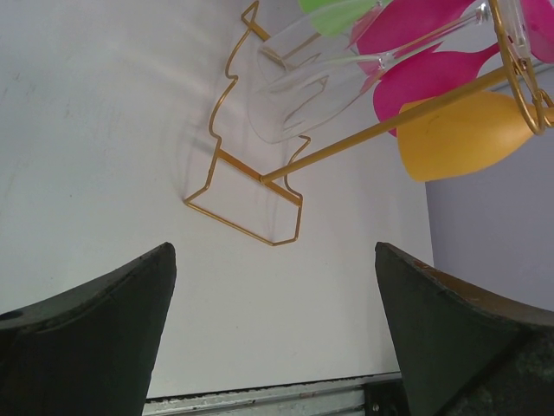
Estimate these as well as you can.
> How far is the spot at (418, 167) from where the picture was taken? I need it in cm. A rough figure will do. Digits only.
33
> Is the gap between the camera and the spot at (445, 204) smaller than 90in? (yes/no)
Yes.
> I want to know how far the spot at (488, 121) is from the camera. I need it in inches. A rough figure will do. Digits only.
11
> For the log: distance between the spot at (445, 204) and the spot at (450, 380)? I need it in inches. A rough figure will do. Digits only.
38
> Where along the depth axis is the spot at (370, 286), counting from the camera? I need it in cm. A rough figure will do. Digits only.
64
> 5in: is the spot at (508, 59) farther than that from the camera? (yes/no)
Yes.
